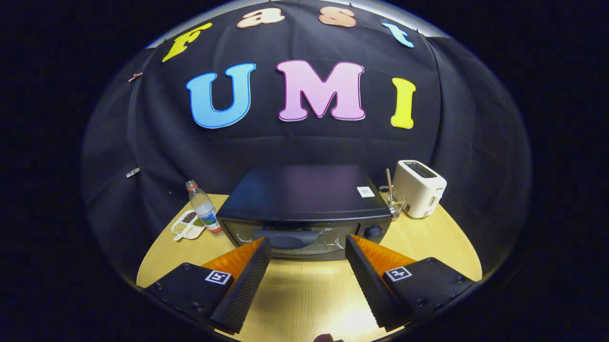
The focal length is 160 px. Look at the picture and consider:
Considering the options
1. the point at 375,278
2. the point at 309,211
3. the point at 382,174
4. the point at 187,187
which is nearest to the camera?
the point at 375,278

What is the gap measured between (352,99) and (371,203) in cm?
54.4

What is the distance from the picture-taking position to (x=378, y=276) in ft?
0.235

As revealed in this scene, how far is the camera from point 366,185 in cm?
31.2

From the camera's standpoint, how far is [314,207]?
256mm

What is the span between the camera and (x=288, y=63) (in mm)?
477

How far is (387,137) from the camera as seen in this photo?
667 mm

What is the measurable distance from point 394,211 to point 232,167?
0.704 m

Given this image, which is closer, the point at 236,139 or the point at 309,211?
the point at 309,211

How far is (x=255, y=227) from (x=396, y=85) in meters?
0.852

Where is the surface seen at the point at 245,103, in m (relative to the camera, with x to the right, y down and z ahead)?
(-0.267, -0.354, 0.547)

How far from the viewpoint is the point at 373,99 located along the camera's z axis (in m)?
0.577

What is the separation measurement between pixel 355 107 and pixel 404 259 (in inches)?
26.35

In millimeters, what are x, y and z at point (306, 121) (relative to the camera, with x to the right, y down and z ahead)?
(-12, -264, 609)

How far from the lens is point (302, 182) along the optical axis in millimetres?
333

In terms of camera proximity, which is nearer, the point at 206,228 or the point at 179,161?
the point at 206,228

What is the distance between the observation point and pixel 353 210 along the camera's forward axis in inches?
9.59

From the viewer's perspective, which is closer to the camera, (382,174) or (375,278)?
(375,278)

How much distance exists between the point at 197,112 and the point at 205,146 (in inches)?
7.76

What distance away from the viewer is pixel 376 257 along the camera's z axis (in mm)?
97

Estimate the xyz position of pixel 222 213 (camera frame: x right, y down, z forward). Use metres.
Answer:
(-0.154, 0.073, 0.240)

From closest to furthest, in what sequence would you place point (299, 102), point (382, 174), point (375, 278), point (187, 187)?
point (375, 278) < point (187, 187) < point (299, 102) < point (382, 174)

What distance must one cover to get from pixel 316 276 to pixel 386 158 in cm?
68.1
